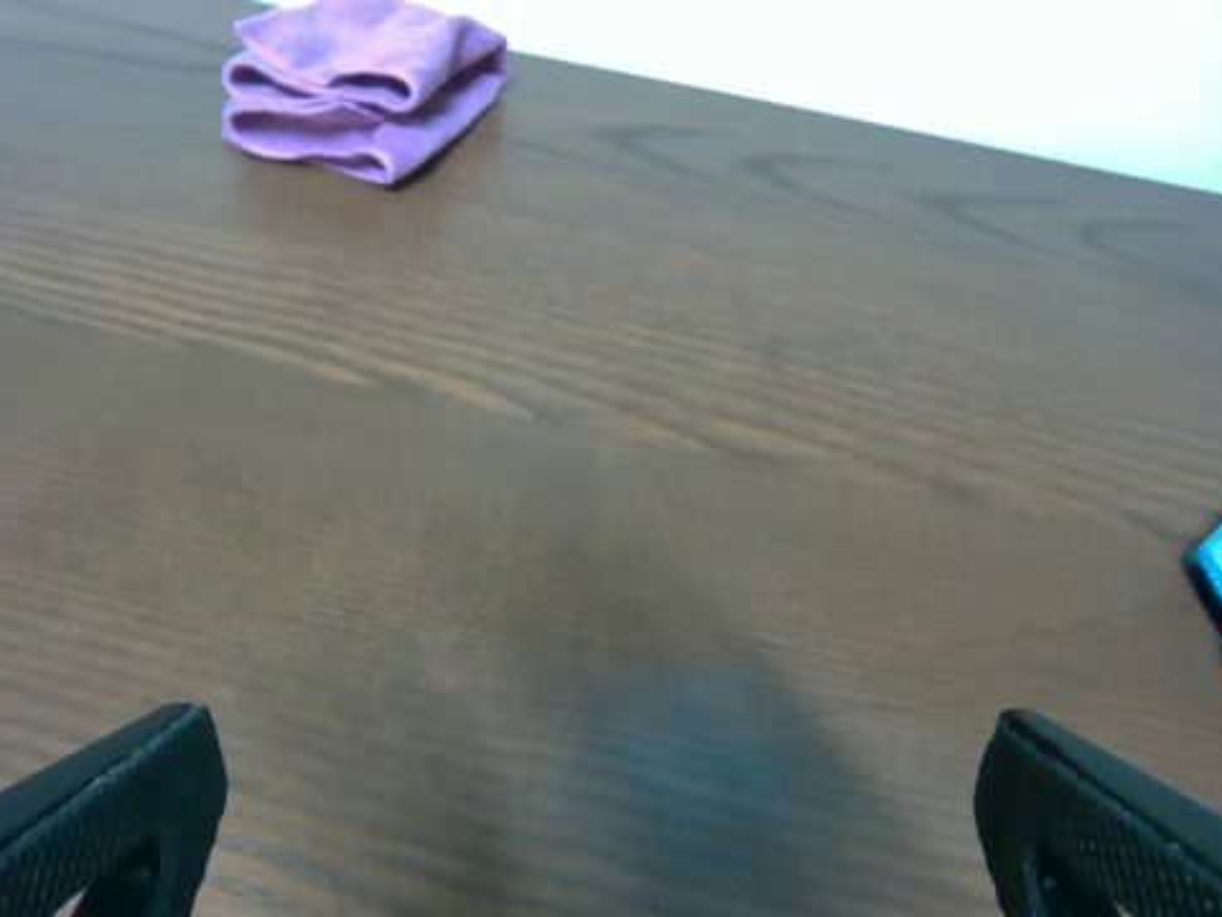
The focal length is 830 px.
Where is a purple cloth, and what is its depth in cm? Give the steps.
Position in the image: (365, 77)
Opposite edges: (235, 56), (481, 114)
Size in the image = √((481 − 235)² + (114 − 56)²) = 253 px
Real size ≈ 12.9 cm
Depth = focal length × real size ÷ size in the image = 830 × 12.9 ÷ 253 = 42.3 cm
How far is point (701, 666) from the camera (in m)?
0.258
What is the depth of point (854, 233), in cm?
45.7
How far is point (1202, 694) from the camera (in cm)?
27.7
